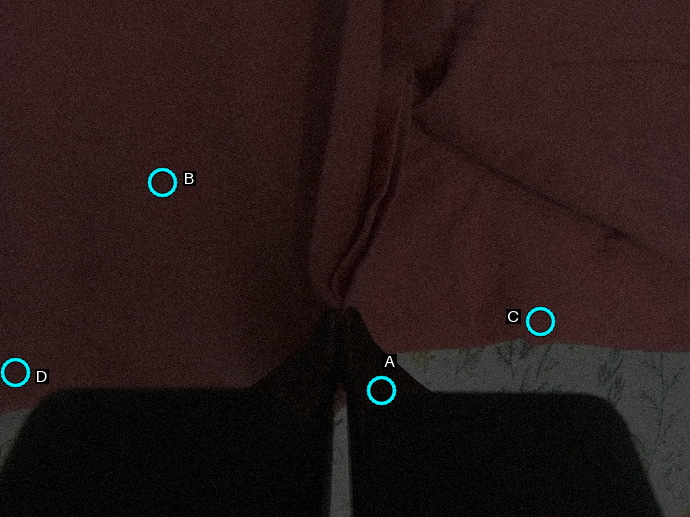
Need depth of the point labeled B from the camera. 0.149 metres
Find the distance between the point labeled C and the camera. 0.223 metres
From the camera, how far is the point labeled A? 0.079 metres
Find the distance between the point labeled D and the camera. 0.142 metres
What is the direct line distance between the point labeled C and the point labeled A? 0.173 metres
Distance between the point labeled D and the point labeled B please 0.081 metres
